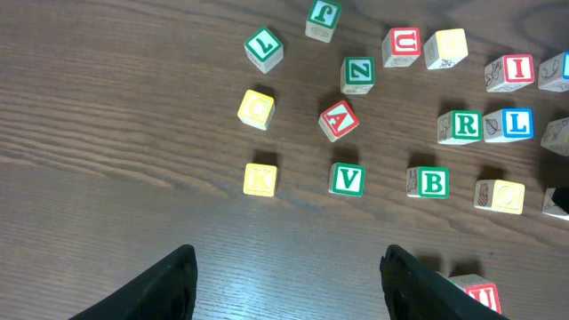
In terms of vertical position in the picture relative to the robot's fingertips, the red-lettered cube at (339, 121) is further up.
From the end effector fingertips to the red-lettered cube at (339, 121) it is 21 centimeters.
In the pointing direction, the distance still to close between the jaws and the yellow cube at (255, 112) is 21 centimeters.
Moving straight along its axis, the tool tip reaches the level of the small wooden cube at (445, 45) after 25 centimeters.
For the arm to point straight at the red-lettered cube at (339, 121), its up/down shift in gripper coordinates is 2 centimeters down.
